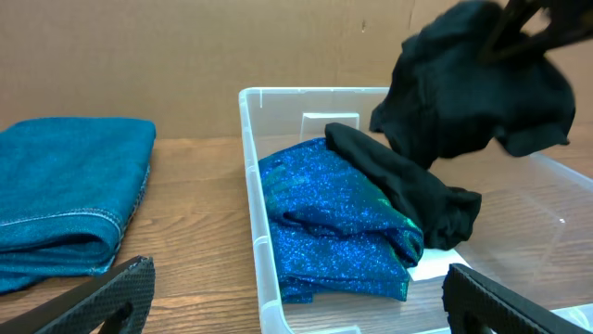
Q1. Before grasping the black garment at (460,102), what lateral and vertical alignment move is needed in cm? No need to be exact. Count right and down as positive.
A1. (+15, +0)

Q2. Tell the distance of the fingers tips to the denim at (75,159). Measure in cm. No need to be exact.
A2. 41

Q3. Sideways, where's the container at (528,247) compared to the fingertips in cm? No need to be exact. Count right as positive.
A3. +25

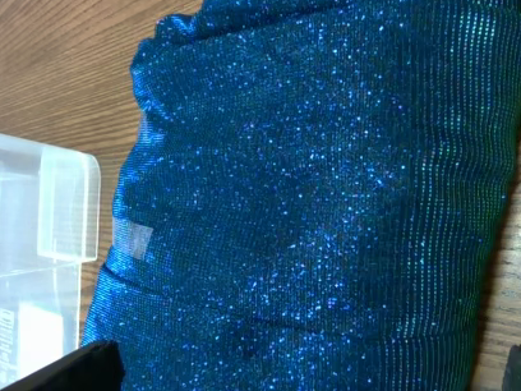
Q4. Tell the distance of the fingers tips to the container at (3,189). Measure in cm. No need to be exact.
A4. 39

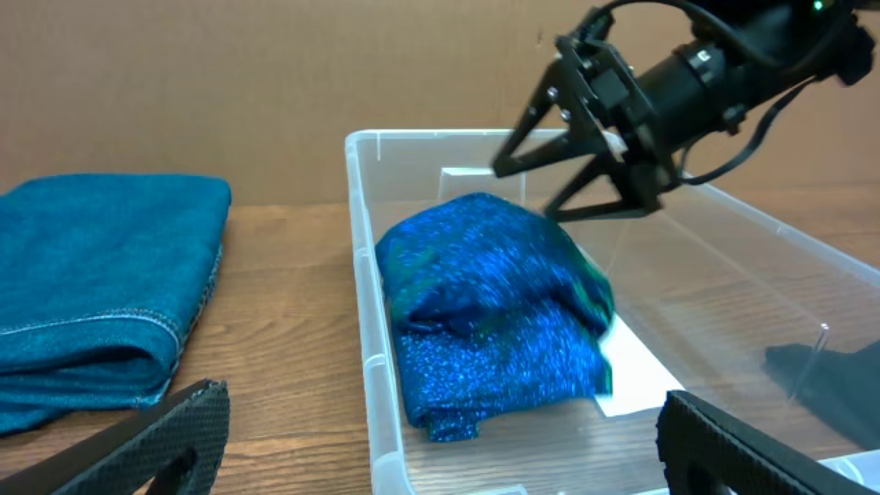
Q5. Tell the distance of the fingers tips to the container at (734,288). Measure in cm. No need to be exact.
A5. 33

